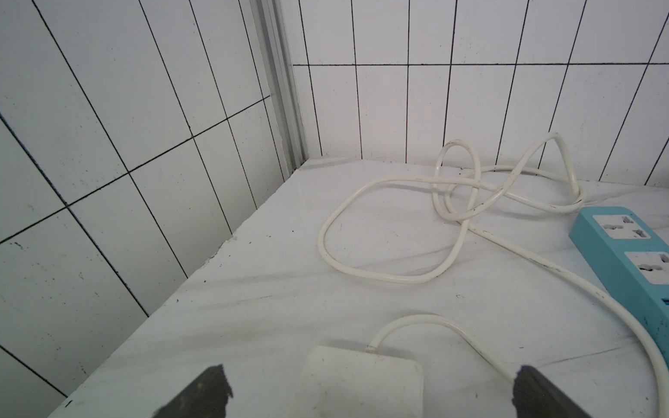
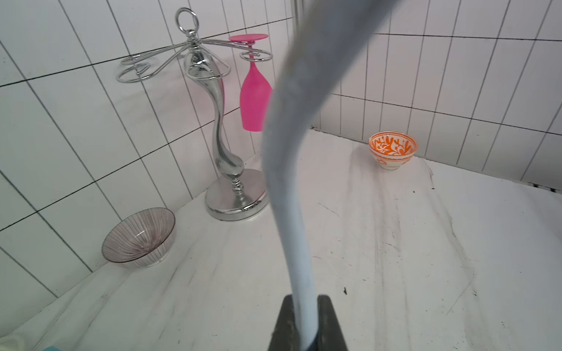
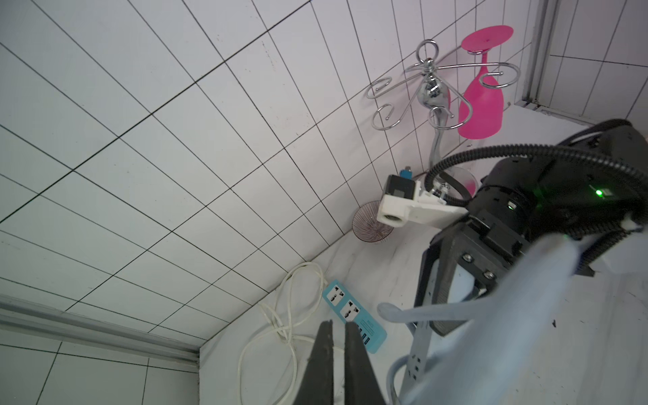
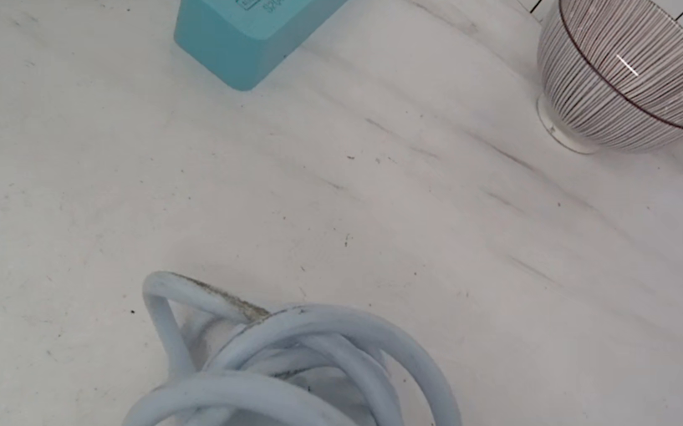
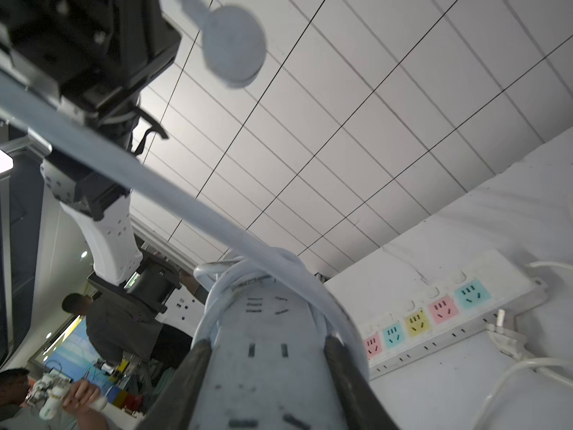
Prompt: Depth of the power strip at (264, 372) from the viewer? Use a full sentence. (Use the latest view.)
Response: The estimated depth of the power strip at (264, 372) from the camera is 75mm.

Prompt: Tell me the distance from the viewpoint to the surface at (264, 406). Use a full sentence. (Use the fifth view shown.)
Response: Looking through the camera, the surface at (264, 406) is about 66mm away.

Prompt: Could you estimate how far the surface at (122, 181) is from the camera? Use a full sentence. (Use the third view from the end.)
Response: In camera coordinates, the surface at (122, 181) has a depth of 364mm.

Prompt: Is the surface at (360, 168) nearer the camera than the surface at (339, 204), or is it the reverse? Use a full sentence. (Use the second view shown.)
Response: Of the surface at (360, 168) and the surface at (339, 204), the shallower in depth is the surface at (339, 204).

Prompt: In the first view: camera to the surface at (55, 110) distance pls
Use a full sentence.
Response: The camera depth at the surface at (55, 110) is 245mm.

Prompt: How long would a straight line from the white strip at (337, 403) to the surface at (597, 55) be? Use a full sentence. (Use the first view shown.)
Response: The distance from the white strip at (337, 403) to the surface at (597, 55) is 417mm.

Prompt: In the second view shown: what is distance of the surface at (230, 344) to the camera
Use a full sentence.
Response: The surface at (230, 344) is at a depth of 336mm.

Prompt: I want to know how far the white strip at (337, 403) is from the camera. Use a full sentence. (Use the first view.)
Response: The camera sees the white strip at (337, 403) at a depth of 162mm.

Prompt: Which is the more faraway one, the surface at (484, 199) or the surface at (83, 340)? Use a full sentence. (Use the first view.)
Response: Between the surface at (484, 199) and the surface at (83, 340), the greater distance from the camera belongs to the surface at (484, 199).

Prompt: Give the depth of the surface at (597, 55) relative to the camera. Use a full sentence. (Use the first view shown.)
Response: The surface at (597, 55) lies at roughly 301mm from the camera.

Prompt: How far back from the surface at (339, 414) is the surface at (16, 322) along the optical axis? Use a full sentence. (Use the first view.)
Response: The distance from the camera to the surface at (16, 322) exceeds that to the surface at (339, 414) by 84mm.

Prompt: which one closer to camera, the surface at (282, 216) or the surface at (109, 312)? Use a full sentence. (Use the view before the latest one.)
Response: Between the surface at (282, 216) and the surface at (109, 312), the one more in the foreground is the surface at (109, 312).

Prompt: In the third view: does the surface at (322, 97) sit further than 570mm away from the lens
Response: No

